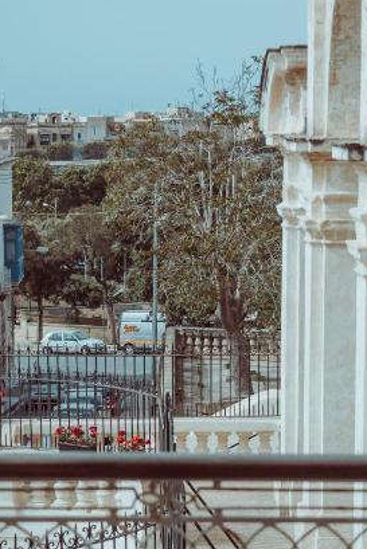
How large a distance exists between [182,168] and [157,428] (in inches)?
561

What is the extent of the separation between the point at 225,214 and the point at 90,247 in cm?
2304

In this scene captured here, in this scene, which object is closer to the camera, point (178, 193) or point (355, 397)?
point (355, 397)

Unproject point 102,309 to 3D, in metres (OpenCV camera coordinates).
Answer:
(-3.07, 1.33, 54.49)

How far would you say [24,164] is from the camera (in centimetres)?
6216

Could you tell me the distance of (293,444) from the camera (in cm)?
1537

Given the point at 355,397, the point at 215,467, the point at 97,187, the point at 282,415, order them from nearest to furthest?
the point at 215,467 < the point at 355,397 < the point at 282,415 < the point at 97,187

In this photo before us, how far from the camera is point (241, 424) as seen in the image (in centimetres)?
1777

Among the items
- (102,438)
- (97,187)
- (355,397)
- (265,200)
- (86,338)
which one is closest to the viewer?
(355,397)

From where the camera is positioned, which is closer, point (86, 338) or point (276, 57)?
point (276, 57)

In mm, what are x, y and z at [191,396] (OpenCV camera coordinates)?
(142, 2144, 25058)

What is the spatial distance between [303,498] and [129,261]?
38.8 meters

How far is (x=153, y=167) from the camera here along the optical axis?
30.7 m

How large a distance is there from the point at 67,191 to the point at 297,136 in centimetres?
4694

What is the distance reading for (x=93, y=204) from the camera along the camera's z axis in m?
57.9

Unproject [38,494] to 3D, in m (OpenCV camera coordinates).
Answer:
(-1.42, 2.15, 13.91)

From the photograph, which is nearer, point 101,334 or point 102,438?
point 102,438

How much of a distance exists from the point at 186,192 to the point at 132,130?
2.00 metres

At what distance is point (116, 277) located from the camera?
54.7m

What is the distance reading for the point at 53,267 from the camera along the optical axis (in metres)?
54.2

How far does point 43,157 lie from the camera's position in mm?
69801

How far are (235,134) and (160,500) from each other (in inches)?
1033

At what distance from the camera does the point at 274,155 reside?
30349 millimetres
